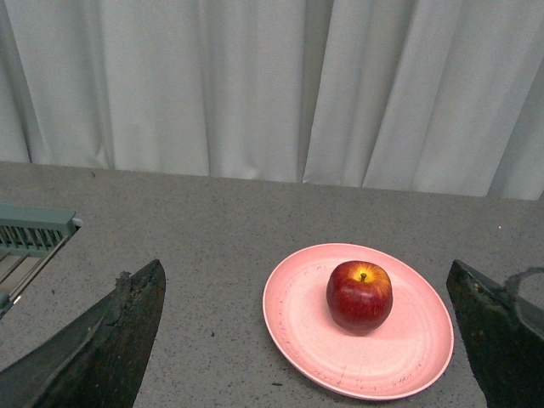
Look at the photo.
Pixel (74, 148) sits 72.5 centimeters from the camera.
Straight-line distance, pixel (181, 79) to pixel (383, 393): 58.6 centimeters.
Measured point to point, pixel (455, 48) and pixel (443, 240) are 33.0 centimeters apart.
The camera is separated from pixel (478, 51) by 56.8 centimeters.
The distance of pixel (178, 42) from pixel (74, 148) is about 33.6 centimeters.
